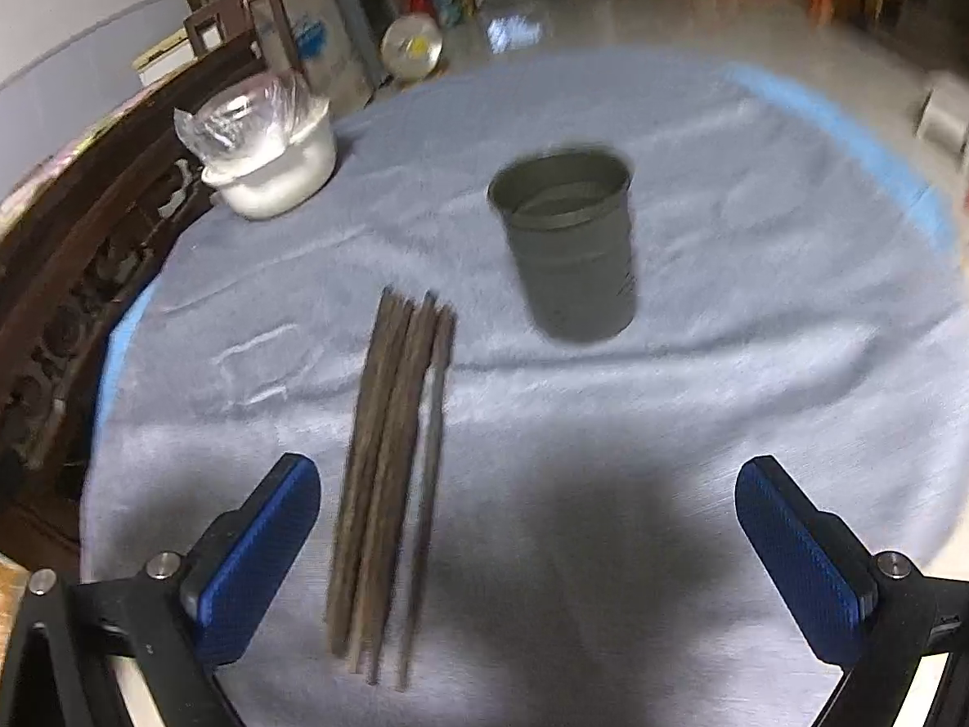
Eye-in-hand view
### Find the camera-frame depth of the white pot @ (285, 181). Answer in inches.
20 in.

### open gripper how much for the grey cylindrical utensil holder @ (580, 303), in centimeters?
6 cm.

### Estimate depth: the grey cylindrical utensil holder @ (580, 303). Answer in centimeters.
28 cm.

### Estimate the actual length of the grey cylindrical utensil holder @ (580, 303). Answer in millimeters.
113 mm.

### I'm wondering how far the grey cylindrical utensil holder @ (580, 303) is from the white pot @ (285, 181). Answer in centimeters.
41 cm.

